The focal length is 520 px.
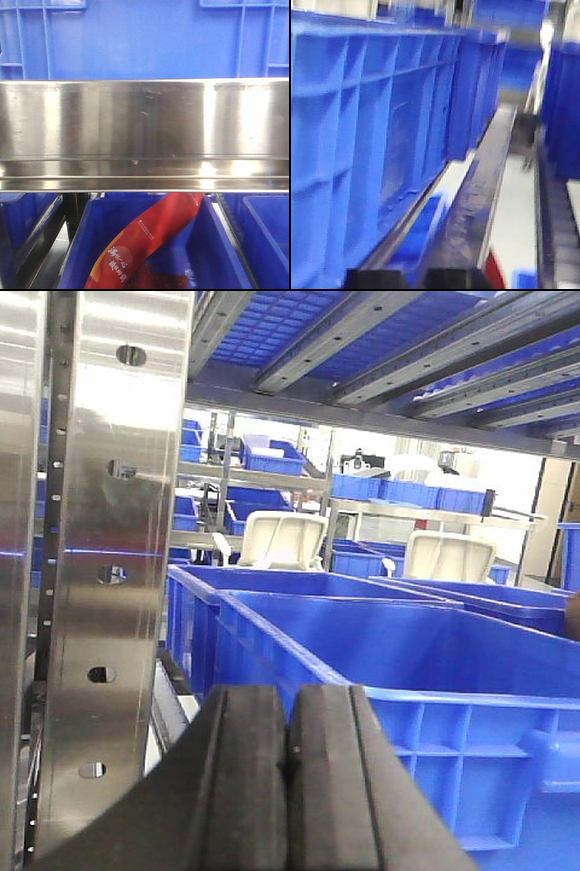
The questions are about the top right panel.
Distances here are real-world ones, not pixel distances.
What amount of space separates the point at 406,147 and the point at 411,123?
0.022m

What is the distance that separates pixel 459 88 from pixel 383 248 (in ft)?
0.984

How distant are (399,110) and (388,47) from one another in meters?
0.080

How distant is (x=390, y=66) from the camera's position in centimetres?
35.8

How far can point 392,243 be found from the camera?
0.437 m

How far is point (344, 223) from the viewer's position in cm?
31.8

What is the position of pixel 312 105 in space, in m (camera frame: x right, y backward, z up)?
(-0.062, -0.258, 0.020)

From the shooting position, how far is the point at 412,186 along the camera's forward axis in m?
0.528

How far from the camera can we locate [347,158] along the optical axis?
30.8cm

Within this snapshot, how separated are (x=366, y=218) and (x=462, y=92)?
32.0cm

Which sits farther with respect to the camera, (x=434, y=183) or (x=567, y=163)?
(x=567, y=163)

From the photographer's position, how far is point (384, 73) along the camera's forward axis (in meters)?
0.347

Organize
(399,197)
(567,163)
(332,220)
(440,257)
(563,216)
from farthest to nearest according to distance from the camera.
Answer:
1. (567,163)
2. (563,216)
3. (399,197)
4. (440,257)
5. (332,220)

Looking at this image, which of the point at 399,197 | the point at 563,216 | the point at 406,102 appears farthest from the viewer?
the point at 563,216

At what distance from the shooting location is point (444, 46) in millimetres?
525

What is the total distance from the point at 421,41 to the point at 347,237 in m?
0.175

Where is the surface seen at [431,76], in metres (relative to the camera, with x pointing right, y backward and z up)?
(-0.004, -0.510, 0.066)

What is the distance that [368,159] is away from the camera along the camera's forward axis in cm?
36.7

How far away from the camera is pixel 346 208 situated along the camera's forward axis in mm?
316

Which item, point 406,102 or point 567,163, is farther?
point 567,163

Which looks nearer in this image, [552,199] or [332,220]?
[332,220]

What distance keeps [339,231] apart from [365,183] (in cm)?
6.0

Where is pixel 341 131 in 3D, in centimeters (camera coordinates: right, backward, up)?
(-5.5, -29.9, 0.8)
